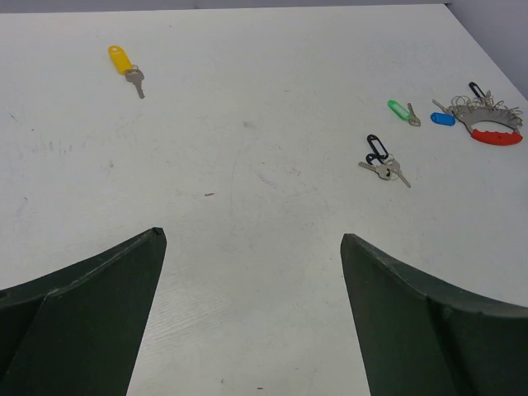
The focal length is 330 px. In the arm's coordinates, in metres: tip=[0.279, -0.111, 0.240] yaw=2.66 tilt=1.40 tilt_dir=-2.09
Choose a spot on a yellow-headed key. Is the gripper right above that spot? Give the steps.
Yellow-headed key: at (116, 53)
Where the gripper would land: (208, 319)
Offset right in the picture ≈ -0.168 m
Offset up in the picture ≈ 0.349 m
Picture right, in the arm's axes = (cos(yaw), sin(yaw)) = (cos(2.66), sin(2.66)) = (-0.886, 0.463)
Picture up, in the arm's axes = (-sin(yaw), cos(yaw)) = (-0.463, -0.886)
Move = offset right × picture right + offset up × picture up = -0.168 × (-0.886, 0.463) + 0.349 × (-0.463, -0.886) = (-0.013, -0.387) m
New position = tip + move = (0.279, -0.111) + (-0.013, -0.387) = (0.266, -0.498) m
Length of the move = √((-0.013)² + (-0.387)²) = 0.387 m
Lined up (within 0.02 m)? 0.387 ≥ 0.02, so no
